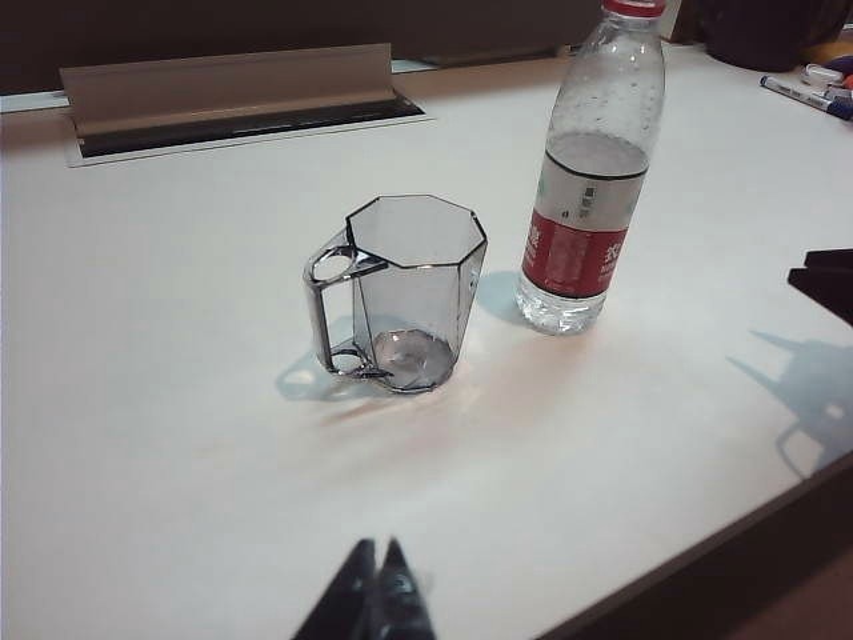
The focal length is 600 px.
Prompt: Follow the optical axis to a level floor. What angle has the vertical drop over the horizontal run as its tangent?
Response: 40 deg.

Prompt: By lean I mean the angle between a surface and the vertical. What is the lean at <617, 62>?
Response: 29 deg.

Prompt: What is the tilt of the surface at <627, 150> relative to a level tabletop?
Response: 90 deg.

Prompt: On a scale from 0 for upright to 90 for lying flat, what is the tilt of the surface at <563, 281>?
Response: 0 deg.

